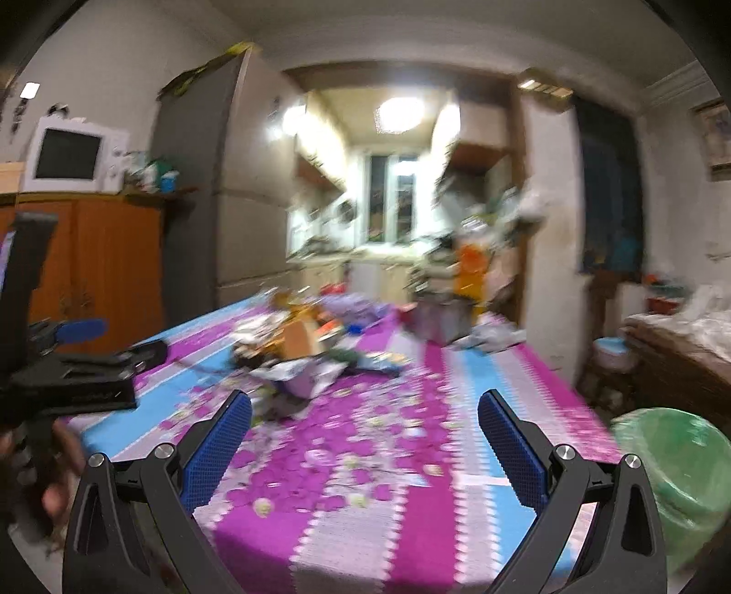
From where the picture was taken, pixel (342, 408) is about 12 in away.
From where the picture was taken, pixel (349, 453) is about 9 in away.
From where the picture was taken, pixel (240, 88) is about 29 in away.
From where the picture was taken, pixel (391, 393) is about 13 in away.
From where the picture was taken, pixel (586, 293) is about 52 in away.
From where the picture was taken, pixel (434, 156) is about 108 in away.
